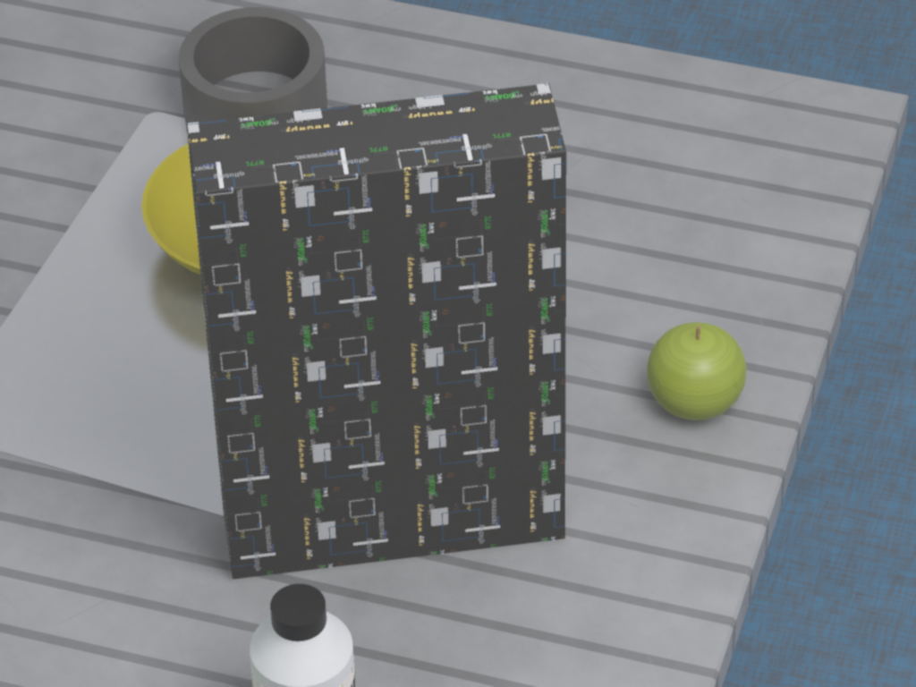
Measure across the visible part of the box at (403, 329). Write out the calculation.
Real size ≈ 19.8 cm
Endpoints: (207, 349), (565, 314)
Apparent size = √((565 − 207)² + (349 − 314)²) = 360 px
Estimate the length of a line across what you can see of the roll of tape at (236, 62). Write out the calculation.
Real size ≈ 9.4 cm
Endpoints: (180, 69), (324, 53)
Apparent size = √((324 − 180)² + (69 − 53)²) = 145 px
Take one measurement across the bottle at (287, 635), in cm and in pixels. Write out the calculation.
Real size ≈ 5.2 cm
Endpoints: (253, 635), (350, 635)
Apparent size = 350 − 253 = 97 px
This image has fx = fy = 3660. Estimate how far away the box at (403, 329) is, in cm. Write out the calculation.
Depth = focal length × real size / apparent size = 3660 × 19.8 / 360 = 201.3 cm
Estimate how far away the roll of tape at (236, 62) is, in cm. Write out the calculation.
Depth = focal length × real size / apparent size = 3660 × 9.4 / 145 = 237.3 cm
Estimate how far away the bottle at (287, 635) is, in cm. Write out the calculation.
Depth = focal length × real size / apparent size = 3660 × 5.2 / 97 = 196.2 cm
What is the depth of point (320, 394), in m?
2.032
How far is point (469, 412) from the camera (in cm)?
206.0
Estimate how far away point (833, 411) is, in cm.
308.4
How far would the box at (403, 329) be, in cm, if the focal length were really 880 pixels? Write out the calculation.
Depth = focal length × real size / apparent size = 880 × 19.8 / 360 = 48.4 cm
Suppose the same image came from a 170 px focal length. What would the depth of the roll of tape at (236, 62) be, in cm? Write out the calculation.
Depth = focal length × real size / apparent size = 170 × 9.4 / 145 = 11.0 cm
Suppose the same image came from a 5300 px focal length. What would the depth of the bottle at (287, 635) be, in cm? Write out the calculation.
Depth = focal length × real size / apparent size = 5300 × 5.2 / 97 = 284.1 cm
